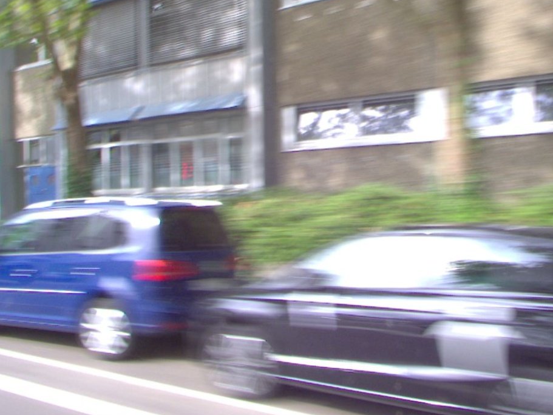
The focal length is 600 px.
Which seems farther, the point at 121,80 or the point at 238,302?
the point at 121,80

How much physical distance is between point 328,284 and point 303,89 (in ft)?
39.8

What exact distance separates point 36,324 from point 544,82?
10.9 metres

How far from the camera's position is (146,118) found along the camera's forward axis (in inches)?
724

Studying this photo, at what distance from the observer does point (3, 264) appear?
746cm

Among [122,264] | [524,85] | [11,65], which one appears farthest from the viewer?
[11,65]

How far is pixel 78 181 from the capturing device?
1535 centimetres

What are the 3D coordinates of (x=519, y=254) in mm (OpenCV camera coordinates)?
(1586, 293, 3743)

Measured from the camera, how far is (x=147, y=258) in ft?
20.4

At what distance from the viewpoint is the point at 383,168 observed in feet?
47.8

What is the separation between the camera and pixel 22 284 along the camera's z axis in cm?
720

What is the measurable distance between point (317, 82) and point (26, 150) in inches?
568

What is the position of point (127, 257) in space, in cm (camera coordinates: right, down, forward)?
(-151, 50, 634)

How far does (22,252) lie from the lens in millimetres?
7298

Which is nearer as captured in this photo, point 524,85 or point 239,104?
point 524,85

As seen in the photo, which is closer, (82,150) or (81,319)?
(81,319)

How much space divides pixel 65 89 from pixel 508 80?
34.9 feet

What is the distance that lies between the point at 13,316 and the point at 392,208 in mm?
5405

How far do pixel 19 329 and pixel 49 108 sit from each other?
1647 cm

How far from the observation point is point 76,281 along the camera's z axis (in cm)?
668

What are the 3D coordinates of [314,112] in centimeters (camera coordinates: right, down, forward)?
(112, -265, 1724)

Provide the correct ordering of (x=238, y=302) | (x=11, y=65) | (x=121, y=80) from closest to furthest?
(x=238, y=302) → (x=121, y=80) → (x=11, y=65)

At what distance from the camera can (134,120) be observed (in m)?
18.8
